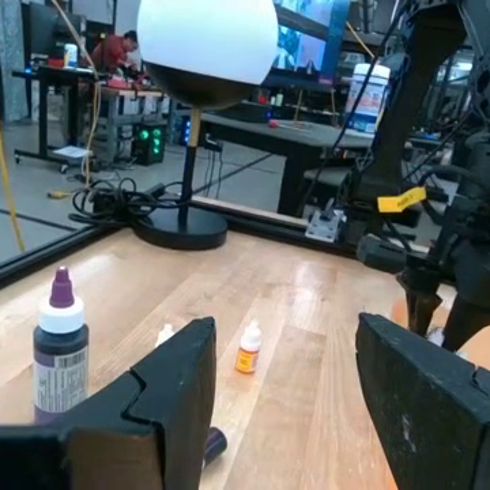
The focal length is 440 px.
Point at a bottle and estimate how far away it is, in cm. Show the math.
Pixel: (61, 335)
Opposite edges: (34, 345), (87, 345)
Apparent size = 87 − 34 = 53 px
Physical size ≈ 3.2 cm
Distance from the camera = focal length × physical size ÷ apparent size = 440 × 3.2 ÷ 53 = 26.6 cm
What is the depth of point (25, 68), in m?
4.242
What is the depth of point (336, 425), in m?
0.356
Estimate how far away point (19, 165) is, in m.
4.500
